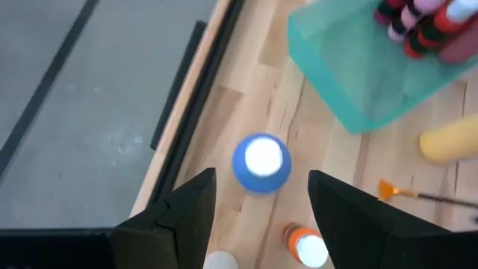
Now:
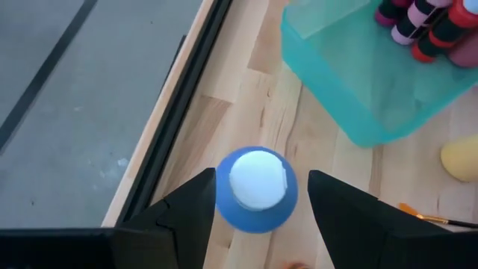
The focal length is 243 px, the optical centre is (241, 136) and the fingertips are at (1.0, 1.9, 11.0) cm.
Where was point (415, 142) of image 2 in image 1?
[399, 129]
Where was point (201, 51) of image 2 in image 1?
[218, 48]
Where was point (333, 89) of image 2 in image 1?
[329, 84]
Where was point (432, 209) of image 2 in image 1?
[407, 184]
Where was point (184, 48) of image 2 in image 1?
[203, 45]
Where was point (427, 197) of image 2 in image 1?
[404, 175]
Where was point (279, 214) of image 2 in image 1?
[277, 181]
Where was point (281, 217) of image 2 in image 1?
[278, 183]
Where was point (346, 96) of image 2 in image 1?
[339, 91]
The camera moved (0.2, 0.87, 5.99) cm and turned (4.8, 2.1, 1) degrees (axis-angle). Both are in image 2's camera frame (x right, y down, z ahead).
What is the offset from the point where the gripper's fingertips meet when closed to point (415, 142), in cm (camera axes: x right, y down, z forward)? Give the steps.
Match in image 1: (399, 129)
Lens distortion: small
Corrected for the turn = (399, 129) rotated by (-4.8, -2.1, -1) degrees = (387, 147)
Disparity in x = 387 - 415 = -28 px
Pixels from centre = 387 - 241 = 146 px
Depth = (focal length · move right - pixels from centre · move ahead) / disparity = (243 · 0.2 - 146 · 5.99) / (-28) = (48.6 - 874.54) / (-28) = -825.94 / (-28) = 29.5 cm
Right of the camera ≈ 21.5 cm
Down from the camera ≈ 0.7 cm
From the fingertips = (right, down, depth) - fingertips = (21.5, 0.7, 29.5) - (1.0, 1.9, 11.0) = (20.5, -1.2, 18.5) cm
Would closing now pinch that exact spot? no
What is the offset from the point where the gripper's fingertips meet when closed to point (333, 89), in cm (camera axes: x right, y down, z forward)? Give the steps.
Match in image 1: (329, 84)
Lens distortion: small
Corrected for the turn = (329, 84) rotated by (-4.8, -2.1, -1) degrees = (317, 104)
Disparity in x = 317 - 333 = -16 px
Pixels from centre = 317 - 241 = 76 px
Depth = (focal length · move right - pixels from centre · move ahead) / disparity = (243 · 0.2 - 76 · 5.99) / (-16) = (48.6 - 455.24) / (-16) = -406.64 / (-16) = 25.4 cm
Right of the camera = (x - centre x) · depth / focal length = (333 - 241) · 25.4 / 243 = 9.6 cm
Down from the camera = (y - centre y) · depth / focal length = (89 - 136) · 25.4 / 243 = -4.9 cm
From the fingertips = (right, down, depth) - fingertips = (9.6, -4.9, 25.4) - (1.0, 1.9, 11.0) = (8.6, -6.8, 14.4) cm
Would closing now pinch that exact spot? no
